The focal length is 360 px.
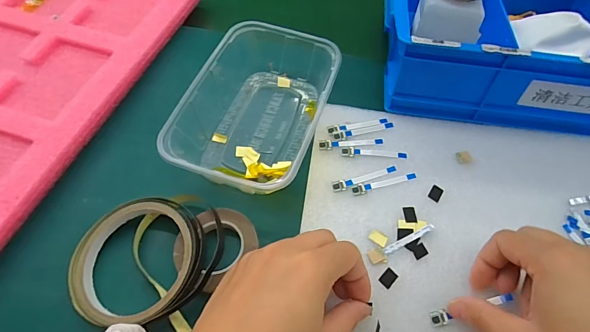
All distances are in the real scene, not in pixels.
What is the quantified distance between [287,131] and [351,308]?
0.176 m

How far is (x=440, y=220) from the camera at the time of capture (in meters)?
0.295

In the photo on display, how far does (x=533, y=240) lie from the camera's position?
0.743 ft

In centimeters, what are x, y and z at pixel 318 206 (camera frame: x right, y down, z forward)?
(2.1, 3.4, 30.7)

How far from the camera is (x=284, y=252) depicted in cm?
21.4

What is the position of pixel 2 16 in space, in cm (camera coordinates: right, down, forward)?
(-31.4, -16.2, 42.2)

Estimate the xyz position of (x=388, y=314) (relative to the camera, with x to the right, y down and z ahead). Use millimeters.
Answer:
(68, 107, 260)

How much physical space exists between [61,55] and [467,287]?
1.449 ft

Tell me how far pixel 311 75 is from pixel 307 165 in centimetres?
10.6

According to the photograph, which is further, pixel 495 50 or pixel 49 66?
pixel 49 66

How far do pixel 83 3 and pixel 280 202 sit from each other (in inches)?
13.19

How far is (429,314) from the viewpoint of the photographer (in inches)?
10.16

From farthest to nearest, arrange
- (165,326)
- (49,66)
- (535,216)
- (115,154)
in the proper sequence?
1. (49,66)
2. (115,154)
3. (535,216)
4. (165,326)

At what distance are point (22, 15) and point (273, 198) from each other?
35.7cm

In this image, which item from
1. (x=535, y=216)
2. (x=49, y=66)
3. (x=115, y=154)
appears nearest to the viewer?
(x=535, y=216)

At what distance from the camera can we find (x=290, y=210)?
308 millimetres

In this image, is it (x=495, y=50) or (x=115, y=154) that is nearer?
(x=495, y=50)

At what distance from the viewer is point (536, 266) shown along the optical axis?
0.210m

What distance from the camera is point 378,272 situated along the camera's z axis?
0.903ft

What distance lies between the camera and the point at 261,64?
389 mm

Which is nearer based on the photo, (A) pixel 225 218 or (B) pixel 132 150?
(A) pixel 225 218

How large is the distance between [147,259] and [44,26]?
0.948 feet

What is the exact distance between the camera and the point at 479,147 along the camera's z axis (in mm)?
333
